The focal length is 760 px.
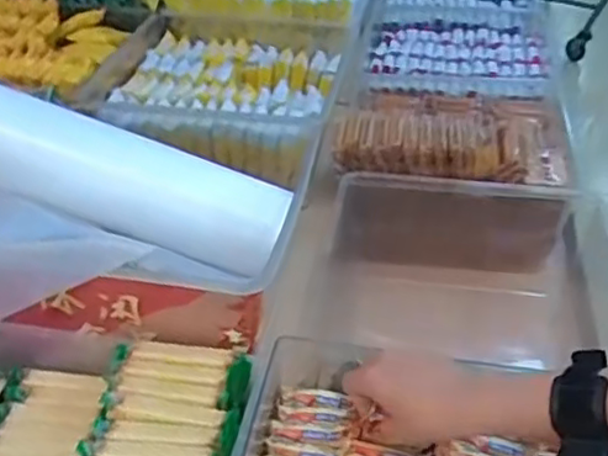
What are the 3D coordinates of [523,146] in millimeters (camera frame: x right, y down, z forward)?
(284, -106, 975)

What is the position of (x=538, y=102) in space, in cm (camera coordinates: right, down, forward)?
(35.0, -18.7, 112.7)

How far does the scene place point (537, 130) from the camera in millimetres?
1044

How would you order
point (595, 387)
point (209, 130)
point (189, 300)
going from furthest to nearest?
point (209, 130), point (189, 300), point (595, 387)

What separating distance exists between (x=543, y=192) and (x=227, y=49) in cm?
45.8

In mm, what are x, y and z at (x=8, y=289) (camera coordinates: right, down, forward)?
(-252, 52, 646)

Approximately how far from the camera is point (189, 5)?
105.6cm

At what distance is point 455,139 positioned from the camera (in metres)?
0.918

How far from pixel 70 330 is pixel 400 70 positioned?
73.6cm

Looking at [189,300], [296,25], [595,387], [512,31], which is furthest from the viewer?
[512,31]

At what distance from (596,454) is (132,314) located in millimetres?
383

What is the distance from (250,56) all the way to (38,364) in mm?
545

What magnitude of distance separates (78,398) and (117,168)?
8.22 inches

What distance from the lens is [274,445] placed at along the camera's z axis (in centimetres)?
64.6

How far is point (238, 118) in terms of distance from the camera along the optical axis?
851 mm

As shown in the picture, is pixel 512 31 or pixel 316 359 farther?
pixel 512 31

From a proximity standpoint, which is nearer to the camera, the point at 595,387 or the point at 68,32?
the point at 595,387

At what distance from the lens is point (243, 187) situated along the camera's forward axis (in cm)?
71.6

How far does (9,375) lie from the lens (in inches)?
27.25

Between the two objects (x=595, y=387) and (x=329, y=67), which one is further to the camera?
(x=329, y=67)

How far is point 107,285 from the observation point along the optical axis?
24.92 inches

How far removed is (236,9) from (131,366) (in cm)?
58.4

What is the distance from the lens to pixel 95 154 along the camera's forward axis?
0.684 meters
